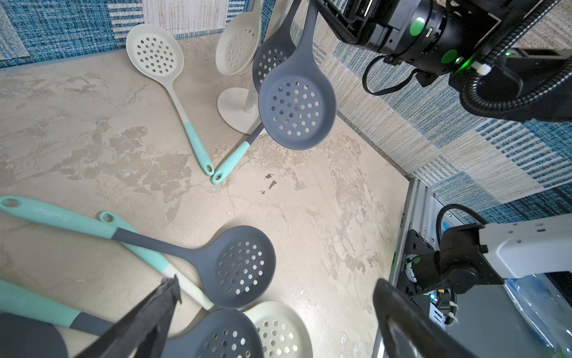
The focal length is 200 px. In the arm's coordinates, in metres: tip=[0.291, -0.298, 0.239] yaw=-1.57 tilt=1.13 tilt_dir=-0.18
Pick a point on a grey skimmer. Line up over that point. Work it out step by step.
Grey skimmer: pixel (297, 109)
Going straight down, the gripper lands at: (216, 312)
Error right in the image ≈ 0.047 m
Error up in the image ≈ 0.200 m
Image right, in the arm's axes = (cos(yaw), sin(yaw)) = (cos(-1.57), sin(-1.57)) = (0.001, -1.000)
Image up, in the arm's axes = (-sin(yaw), cos(yaw)) = (1.000, 0.001)
Move = error right × image right + error up × image up = 0.047 × (0.001, -1.000) + 0.200 × (1.000, 0.001) = (0.200, -0.047) m
Goal = tip + move = (0.291, -0.298) + (0.200, -0.047) = (0.491, -0.345) m
Distance to move = √(0.200² + (-0.047)²) = 0.205 m
Already lined up (within 0.02 m)? 0.205 ≥ 0.02, so no
